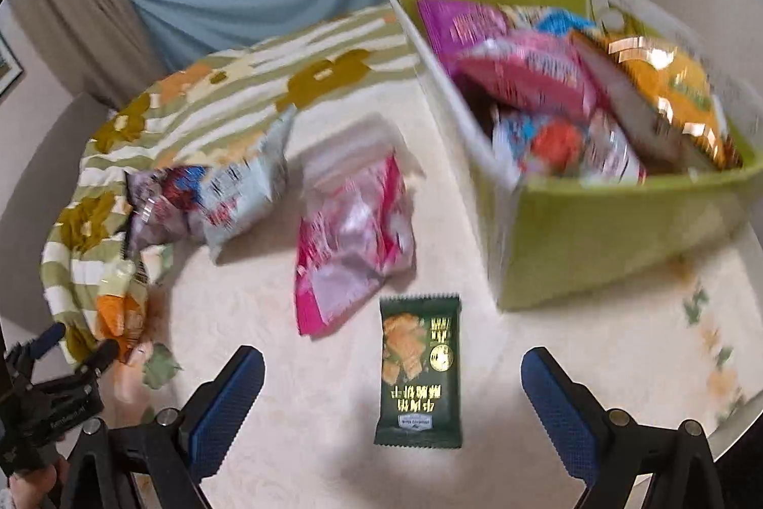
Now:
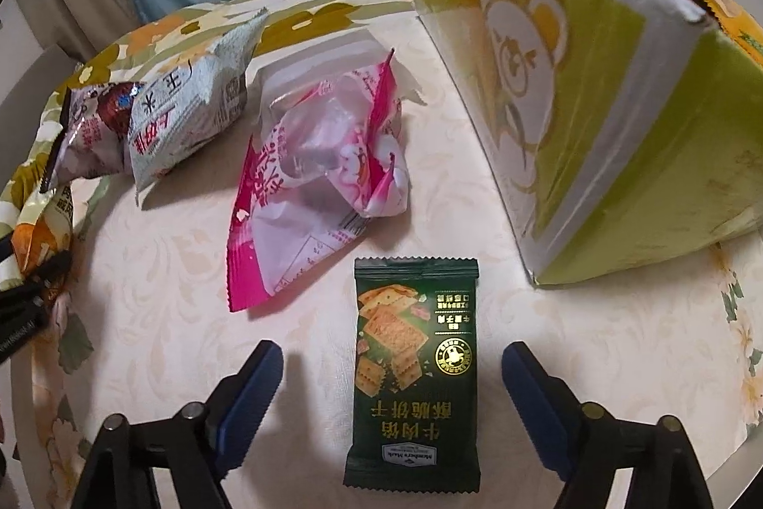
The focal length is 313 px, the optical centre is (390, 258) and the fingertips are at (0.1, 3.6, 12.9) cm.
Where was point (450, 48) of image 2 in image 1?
[441, 129]
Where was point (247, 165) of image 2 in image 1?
[300, 233]
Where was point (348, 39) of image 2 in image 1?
[363, 127]
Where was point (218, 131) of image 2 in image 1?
[274, 207]
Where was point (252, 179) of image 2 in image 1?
[305, 244]
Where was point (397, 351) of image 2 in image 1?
[407, 355]
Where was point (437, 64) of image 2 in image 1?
[436, 135]
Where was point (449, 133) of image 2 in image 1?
[442, 199]
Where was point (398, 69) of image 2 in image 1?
[402, 156]
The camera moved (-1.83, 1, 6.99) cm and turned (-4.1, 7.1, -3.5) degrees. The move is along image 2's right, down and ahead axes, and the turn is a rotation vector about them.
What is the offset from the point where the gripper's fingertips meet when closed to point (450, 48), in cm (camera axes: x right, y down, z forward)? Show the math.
In image 1: (441, 129)
Lens distortion: too large to triangulate
Depth by eye ≈ 15.2 cm
Right of the camera ≈ 3.5 cm
Down from the camera ≈ -12.5 cm
Offset = (right, down, depth) − fingertips = (3.5, -12.5, 15.2) − (0.1, 3.6, 12.9) = (3.4, -16.1, 2.3) cm
Between the fingers? no
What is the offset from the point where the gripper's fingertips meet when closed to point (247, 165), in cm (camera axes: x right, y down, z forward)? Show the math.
In image 1: (300, 233)
Lens distortion: too large to triangulate
Depth by eye ≈ 15.0 cm
Right of the camera ≈ -7.7 cm
Down from the camera ≈ -5.0 cm
Offset = (right, down, depth) − fingertips = (-7.7, -5.0, 15.0) − (0.1, 3.6, 12.9) = (-7.8, -8.6, 2.1) cm
Between the fingers? no
